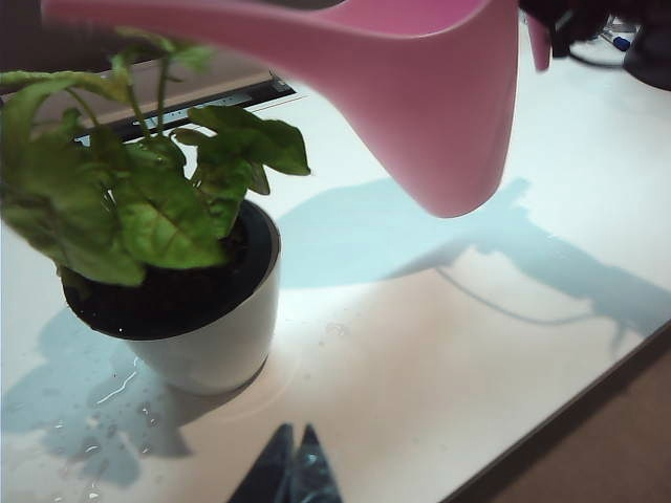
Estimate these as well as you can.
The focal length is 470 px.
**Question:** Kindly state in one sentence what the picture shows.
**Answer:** The picture shows a pink watering can raised near a potted green plant on a white surface.

**Question:** pixel x=568, y=173 or the table at pixel x=440, y=410 nearer to camera
Answer in a sentence.
**Answer:** Between pixel x=568, y=173 and the table at pixel x=440, y=410, the lens is nearest to the table at pixel x=440, y=410.

**Question:** How far are the table at pixel x=440, y=410 and pixel x=622, y=322 from each other? Answer in a sentence.
**Answer:** Between the table at pixel x=440, y=410 and pixel x=622, y=322, the distance is 0.201 m.

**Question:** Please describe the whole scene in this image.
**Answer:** A leafy green plant in a white pot with a dark inner rim stands on a white surface, with a pink watering can held above the surface beside it. Drops of liquid are visible on the surface near the pot, and shadows fall across it. Dark gripper tips appear at the bottom edge of the view.

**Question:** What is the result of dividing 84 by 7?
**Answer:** Dividing 84 by 7 gives 12.

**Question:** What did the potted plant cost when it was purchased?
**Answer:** The price of the plant cannot be determined from the photo.

